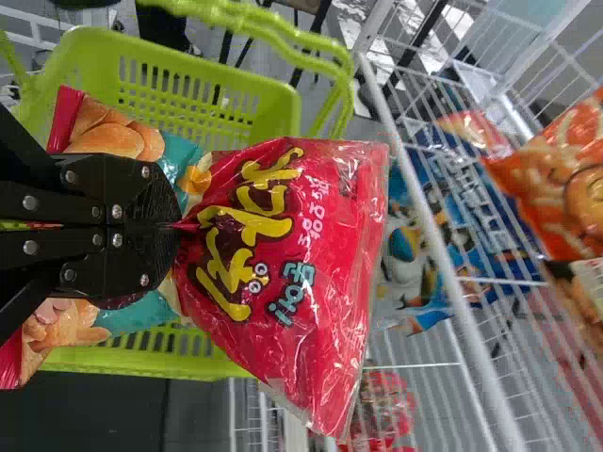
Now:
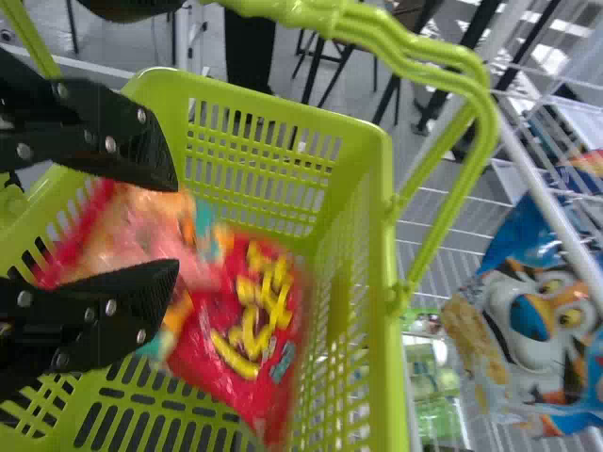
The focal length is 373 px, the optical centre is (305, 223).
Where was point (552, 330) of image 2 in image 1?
[416, 252]
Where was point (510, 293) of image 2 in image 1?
[389, 228]
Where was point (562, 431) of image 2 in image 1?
[423, 327]
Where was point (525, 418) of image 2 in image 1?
[400, 321]
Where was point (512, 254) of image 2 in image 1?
[393, 198]
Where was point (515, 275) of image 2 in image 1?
[394, 214]
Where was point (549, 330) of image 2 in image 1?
[414, 253]
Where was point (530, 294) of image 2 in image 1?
[403, 227]
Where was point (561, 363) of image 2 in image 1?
[420, 276]
